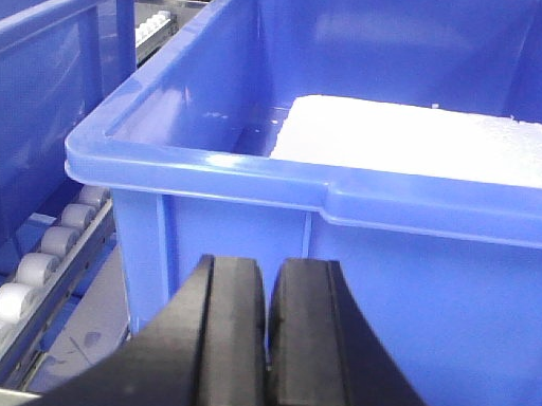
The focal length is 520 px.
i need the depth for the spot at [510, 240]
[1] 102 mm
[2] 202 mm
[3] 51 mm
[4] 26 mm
[2] 202 mm

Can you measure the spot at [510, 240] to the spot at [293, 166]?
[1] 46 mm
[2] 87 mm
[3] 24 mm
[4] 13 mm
[2] 87 mm

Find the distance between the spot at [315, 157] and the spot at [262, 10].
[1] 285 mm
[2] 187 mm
[1] 285 mm

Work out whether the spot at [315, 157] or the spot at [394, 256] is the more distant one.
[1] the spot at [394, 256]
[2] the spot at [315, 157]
[2] the spot at [315, 157]

